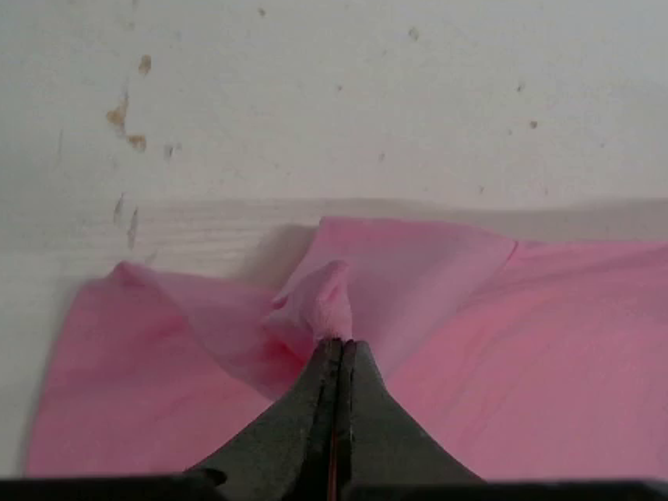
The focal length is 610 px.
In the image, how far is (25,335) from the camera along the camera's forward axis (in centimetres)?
26.3

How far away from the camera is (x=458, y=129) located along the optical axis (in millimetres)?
378

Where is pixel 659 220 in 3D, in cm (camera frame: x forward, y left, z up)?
(46.4, -25.9, 2.4)

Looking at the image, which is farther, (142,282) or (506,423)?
(506,423)

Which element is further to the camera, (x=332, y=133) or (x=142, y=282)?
(x=332, y=133)

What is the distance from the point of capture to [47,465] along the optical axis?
26.0 centimetres

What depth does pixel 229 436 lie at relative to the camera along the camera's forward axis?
0.291m

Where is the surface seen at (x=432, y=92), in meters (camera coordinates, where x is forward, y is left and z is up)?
(0.371, -0.061, 0.098)

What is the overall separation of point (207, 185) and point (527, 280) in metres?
0.211

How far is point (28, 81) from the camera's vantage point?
27.2 cm

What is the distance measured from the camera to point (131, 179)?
0.287 metres

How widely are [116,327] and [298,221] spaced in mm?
103

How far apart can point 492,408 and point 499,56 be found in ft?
0.755

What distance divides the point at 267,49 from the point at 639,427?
1.196 ft

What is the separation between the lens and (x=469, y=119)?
383mm

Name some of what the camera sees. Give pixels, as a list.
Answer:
- cloth (321,296)

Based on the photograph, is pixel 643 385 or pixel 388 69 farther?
pixel 643 385

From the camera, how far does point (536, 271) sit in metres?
0.389
